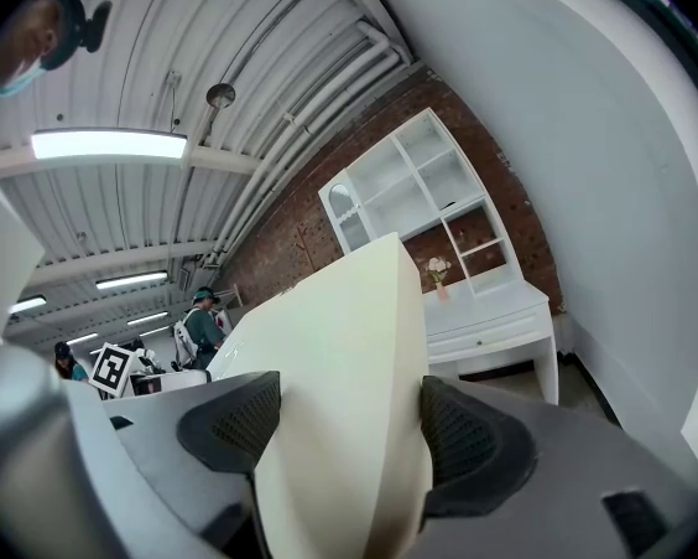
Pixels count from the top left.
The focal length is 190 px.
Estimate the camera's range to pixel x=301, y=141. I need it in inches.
60.2 in, roughly.

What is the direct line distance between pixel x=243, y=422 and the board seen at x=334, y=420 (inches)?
The distance is about 1.5 in.

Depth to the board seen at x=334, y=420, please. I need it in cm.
The depth is 7.2 cm.

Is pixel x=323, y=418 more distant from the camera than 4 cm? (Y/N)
Y

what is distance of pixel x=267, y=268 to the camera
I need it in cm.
Close to 261.3 cm.

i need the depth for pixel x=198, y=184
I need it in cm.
182.2 cm.

